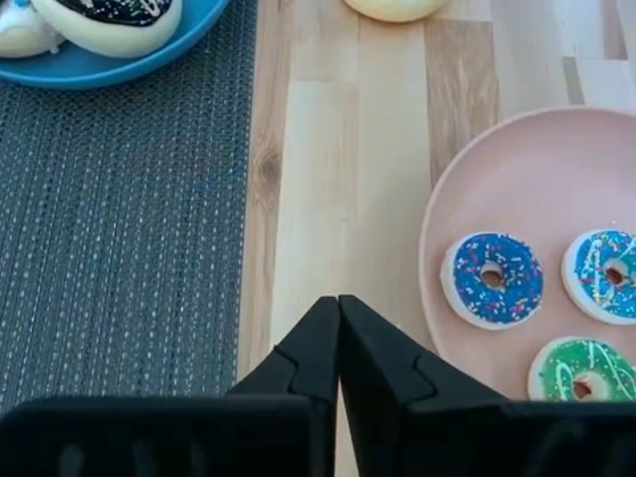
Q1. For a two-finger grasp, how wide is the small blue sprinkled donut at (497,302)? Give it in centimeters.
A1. 4.9cm

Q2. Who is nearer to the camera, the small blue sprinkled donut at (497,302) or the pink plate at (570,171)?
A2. the small blue sprinkled donut

